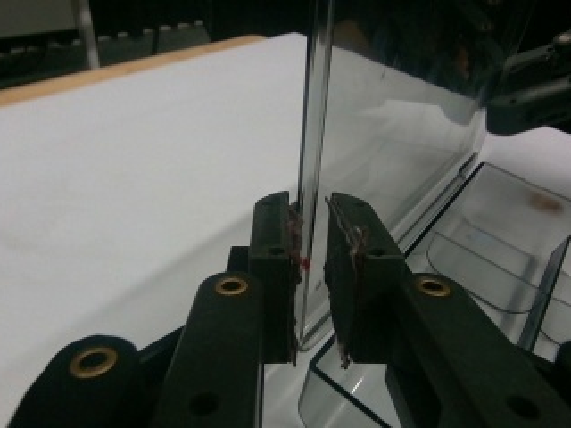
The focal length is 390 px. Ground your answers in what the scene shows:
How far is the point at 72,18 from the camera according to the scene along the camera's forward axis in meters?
1.484

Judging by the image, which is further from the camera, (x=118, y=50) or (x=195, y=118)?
(x=118, y=50)

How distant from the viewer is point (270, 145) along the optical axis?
307mm

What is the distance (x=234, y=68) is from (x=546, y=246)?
330mm

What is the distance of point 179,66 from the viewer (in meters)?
0.404

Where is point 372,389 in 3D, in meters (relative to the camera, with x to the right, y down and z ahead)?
(0.037, 0.075, 0.166)

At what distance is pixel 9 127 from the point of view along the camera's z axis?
28.2cm

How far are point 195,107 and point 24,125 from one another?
5.23 inches

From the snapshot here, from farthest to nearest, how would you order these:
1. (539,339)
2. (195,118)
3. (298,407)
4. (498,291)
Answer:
(195,118) → (498,291) → (539,339) → (298,407)

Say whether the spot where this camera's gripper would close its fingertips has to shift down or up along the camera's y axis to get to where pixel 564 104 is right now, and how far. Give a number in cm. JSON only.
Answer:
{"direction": "up", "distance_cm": 6.3}

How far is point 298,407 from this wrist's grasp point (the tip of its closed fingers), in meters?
0.075

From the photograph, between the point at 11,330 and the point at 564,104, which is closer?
the point at 11,330

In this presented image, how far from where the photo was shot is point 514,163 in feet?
1.102

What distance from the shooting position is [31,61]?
1.785 metres

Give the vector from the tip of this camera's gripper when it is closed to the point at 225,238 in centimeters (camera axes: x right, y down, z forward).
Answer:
(-4.1, 0.6, 11.0)

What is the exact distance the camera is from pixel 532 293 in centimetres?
22.0

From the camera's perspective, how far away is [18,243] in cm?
20.1

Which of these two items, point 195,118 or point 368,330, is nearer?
point 368,330

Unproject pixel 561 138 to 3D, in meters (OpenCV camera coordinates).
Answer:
(0.270, -0.074, 0.386)

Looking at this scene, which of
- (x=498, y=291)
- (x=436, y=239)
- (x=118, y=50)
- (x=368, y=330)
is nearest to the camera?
(x=368, y=330)

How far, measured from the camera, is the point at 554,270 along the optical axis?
0.682 feet

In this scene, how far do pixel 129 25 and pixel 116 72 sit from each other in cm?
181.3

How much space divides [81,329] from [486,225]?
240 mm

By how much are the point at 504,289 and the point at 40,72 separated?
2.093 metres

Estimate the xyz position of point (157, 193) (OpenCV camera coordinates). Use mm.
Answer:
(-82, -13, 246)

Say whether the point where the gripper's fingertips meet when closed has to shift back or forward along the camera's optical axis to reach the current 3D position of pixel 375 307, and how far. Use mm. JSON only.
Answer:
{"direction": "back", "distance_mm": 36}

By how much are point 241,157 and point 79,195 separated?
0.113 m
